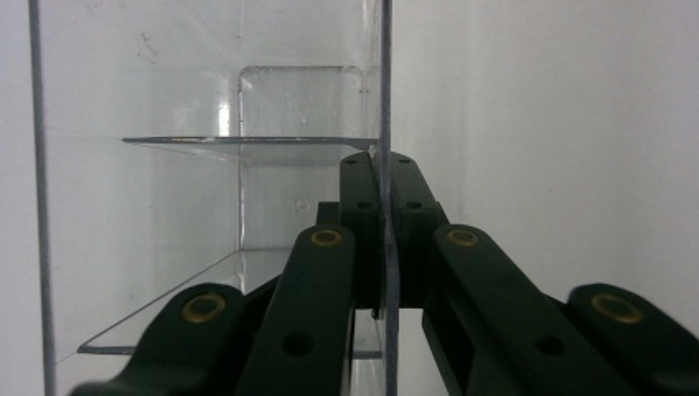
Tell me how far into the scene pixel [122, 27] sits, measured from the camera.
About 16.4cm.
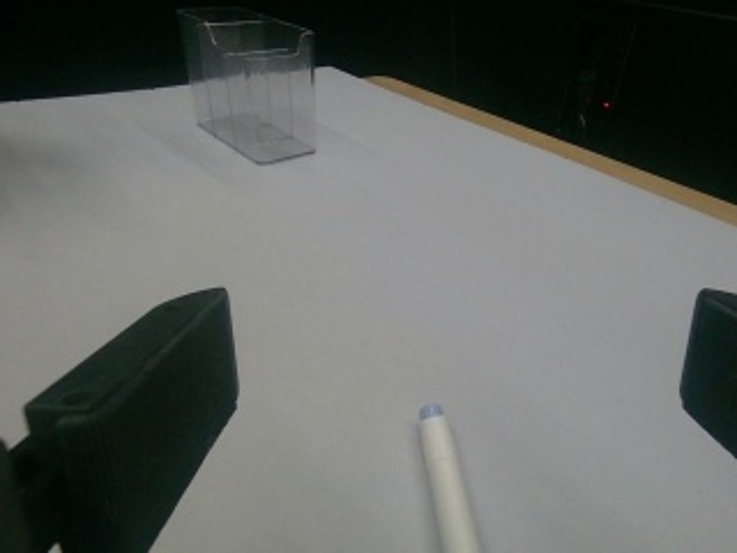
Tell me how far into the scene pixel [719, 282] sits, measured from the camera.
About 30.9cm.
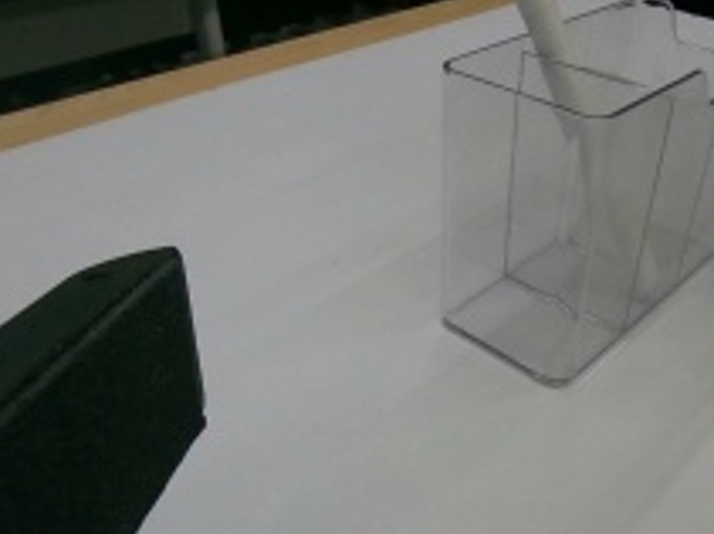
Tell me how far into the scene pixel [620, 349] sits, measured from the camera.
About 27.1cm.
